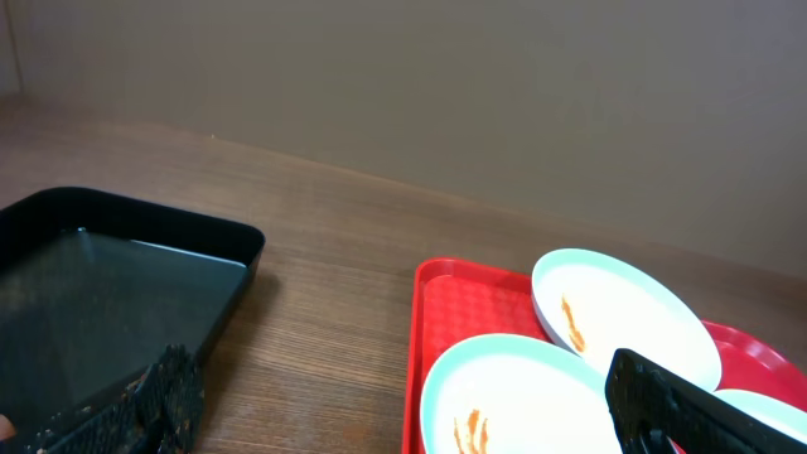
how far do the fingers have to go forward to get to the tray at (452, 303)
No need to be exact.

Something like 10 in.

sideways offset the tray at (452, 303) vs gripper
No need to be exact.

Just about 2 in right.

